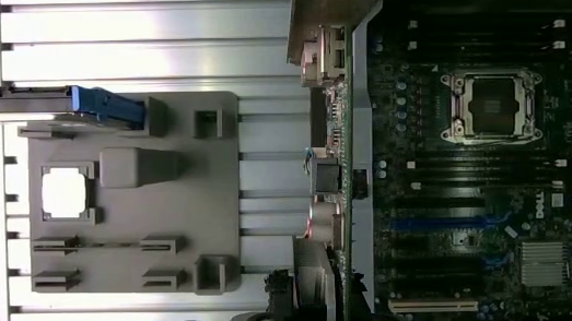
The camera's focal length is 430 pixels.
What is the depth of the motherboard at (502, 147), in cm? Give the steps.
Actual size ≈ 30.5 cm
Edge pixels: (502, 320), (503, 17)
Size in the image = √((503 − 502)² + (320 − 17)²) = 303 px
Distance = focal length × actual size ÷ size in the image = 430 × 30.5 ÷ 303 = 43.3 cm
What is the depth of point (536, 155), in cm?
42.8
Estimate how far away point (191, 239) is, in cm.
44.6
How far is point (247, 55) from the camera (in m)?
0.446
